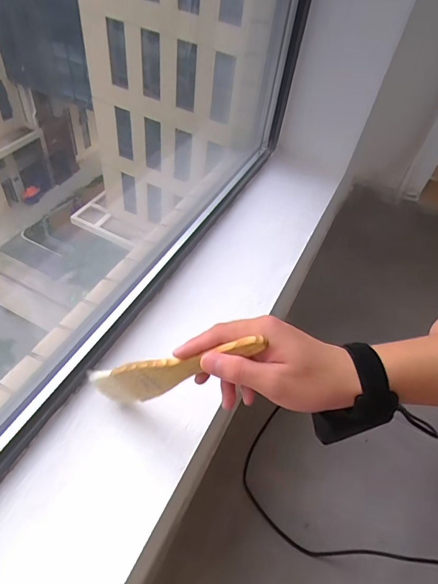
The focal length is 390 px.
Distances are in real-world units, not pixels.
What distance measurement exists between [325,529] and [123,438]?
1.281 feet

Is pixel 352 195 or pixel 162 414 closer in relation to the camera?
pixel 162 414

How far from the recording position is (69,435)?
1.278 ft

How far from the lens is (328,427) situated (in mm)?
349

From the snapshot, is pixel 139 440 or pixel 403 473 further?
pixel 403 473

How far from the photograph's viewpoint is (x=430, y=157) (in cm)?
124.2

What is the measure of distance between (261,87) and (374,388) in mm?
605

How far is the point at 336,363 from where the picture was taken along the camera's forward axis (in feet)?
1.01

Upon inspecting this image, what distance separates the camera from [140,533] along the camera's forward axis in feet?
1.18

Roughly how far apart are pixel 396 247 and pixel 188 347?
3.360 feet

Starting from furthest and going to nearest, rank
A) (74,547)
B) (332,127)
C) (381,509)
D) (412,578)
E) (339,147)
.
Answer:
(339,147), (332,127), (381,509), (412,578), (74,547)

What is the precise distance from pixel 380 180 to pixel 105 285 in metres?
1.04

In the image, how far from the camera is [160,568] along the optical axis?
544mm

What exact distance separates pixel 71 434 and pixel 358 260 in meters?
0.99

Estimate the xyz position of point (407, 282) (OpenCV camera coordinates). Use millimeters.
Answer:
(576, -30, 1181)

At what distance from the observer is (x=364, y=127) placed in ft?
3.56

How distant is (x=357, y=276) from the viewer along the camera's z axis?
1161 millimetres

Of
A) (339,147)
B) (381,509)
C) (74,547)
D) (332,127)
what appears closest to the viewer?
(74,547)

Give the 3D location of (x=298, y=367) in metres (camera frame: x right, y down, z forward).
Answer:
(0.061, 0.059, 0.300)

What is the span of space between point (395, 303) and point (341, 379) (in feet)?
3.10

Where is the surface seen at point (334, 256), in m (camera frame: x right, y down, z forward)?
(0.342, -0.104, 1.144)

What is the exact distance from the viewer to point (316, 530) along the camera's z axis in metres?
0.59

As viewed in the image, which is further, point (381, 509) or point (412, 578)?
point (381, 509)
